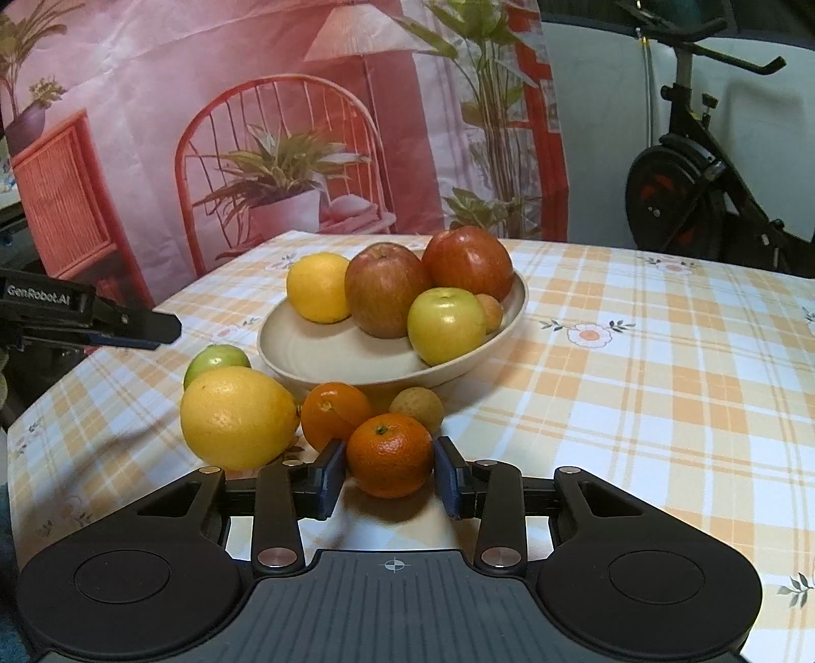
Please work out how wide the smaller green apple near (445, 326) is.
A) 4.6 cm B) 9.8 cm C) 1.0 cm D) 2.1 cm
A)
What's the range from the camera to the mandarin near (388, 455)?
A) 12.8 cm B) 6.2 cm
A)
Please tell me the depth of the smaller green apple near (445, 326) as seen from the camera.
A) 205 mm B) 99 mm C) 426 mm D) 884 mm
A)
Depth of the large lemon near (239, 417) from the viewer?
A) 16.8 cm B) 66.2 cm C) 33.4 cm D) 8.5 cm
A)
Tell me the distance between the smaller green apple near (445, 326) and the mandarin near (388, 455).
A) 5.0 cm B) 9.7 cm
B)
